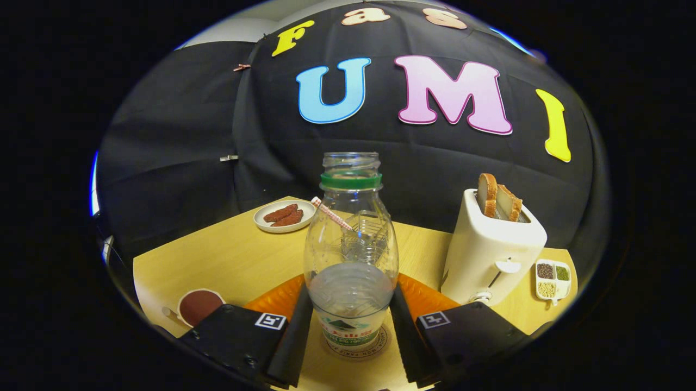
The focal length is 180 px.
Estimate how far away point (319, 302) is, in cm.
9.3
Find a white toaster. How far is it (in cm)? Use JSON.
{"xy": [496, 246], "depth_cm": 13.8}
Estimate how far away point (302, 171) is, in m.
0.717
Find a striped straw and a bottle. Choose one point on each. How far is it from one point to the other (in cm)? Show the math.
Striped straw: at (324, 209), depth ~ 9.3 cm
Bottle: at (351, 256), depth ~ 8.7 cm
Gap across the image ~ 3.0 cm
Depth gap = 9.3 - 8.7 = 0.6 cm
Straight-line distance = sqrt(gap across the image**2 + depth gap**2) = sqrt(3.0**2 + 0.6**2) = 3.1 cm
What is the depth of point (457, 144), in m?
0.409
